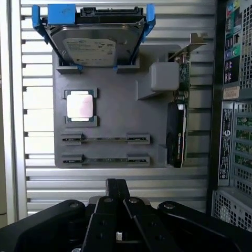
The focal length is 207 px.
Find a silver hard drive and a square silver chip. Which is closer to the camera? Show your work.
Silver hard drive: pixel (98, 44), depth ≈ 24.3 cm
Square silver chip: pixel (80, 106), depth ≈ 33.8 cm
Compare the depths: 24.3 < 33.8
Closer: silver hard drive
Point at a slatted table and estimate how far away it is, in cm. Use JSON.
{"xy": [37, 183], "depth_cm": 37.1}
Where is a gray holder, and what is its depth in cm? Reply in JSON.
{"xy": [110, 94], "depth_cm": 35.0}
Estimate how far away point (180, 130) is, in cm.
28.0
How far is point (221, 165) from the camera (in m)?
0.348
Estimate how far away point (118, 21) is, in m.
0.199
